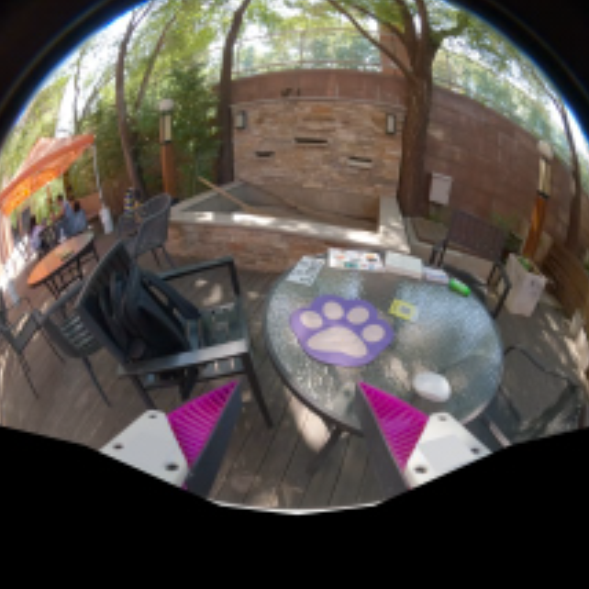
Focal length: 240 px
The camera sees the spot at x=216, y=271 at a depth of 224 cm.
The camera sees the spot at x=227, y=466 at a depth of 88 cm.
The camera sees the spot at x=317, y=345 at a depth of 58 cm.
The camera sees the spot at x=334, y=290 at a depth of 76 cm.
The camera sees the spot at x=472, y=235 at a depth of 138 cm.
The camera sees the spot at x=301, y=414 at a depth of 113 cm.
